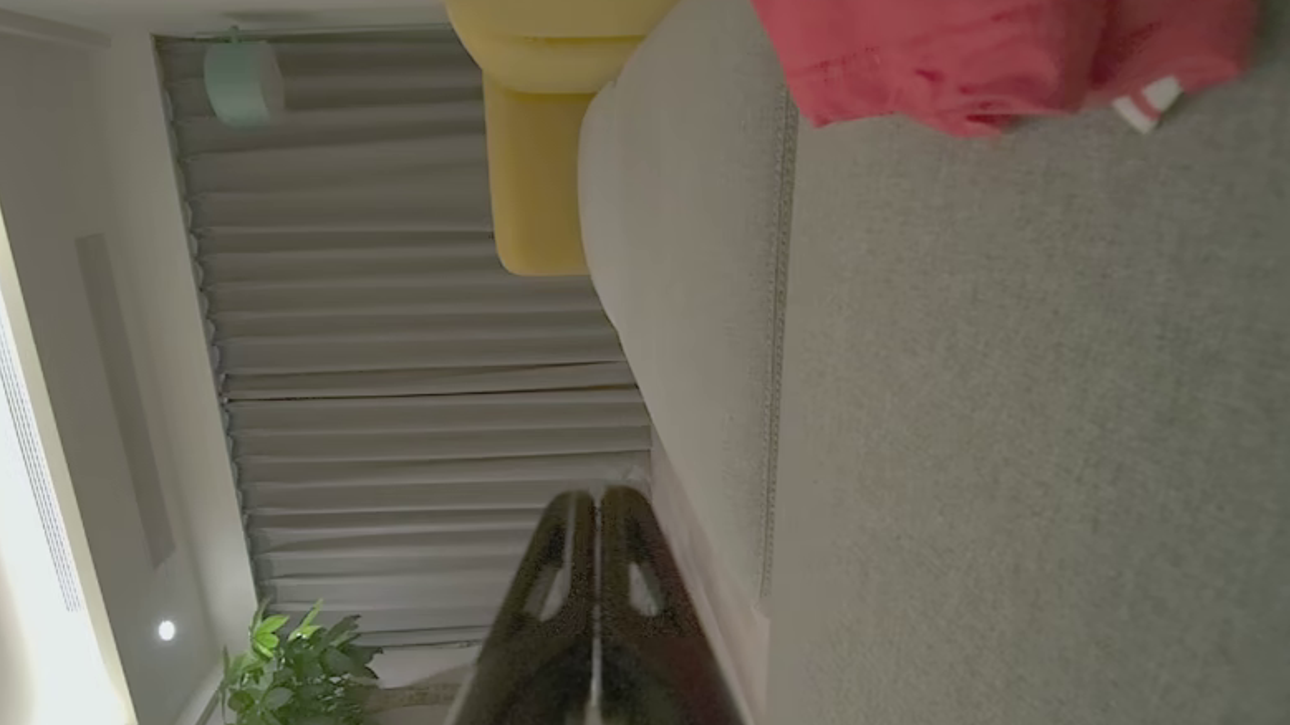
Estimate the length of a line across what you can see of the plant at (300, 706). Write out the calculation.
Physical size ≈ 58.2 cm
Edge pixels: (226, 720), (368, 695)
Size in pixels = √((368 − 226)² + (720 − 695)²) = 144 px
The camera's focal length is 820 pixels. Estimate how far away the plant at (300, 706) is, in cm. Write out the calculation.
Distance = focal length × physical size / size in pixels = 820 × 58.2 / 144 = 331.4 cm
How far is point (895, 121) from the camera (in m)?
0.246
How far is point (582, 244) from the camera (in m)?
2.831
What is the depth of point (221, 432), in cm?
382.7
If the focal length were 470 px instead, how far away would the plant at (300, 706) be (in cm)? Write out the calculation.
Distance = focal length × physical size / size in pixels = 470 × 58.2 / 144 = 190.0 cm
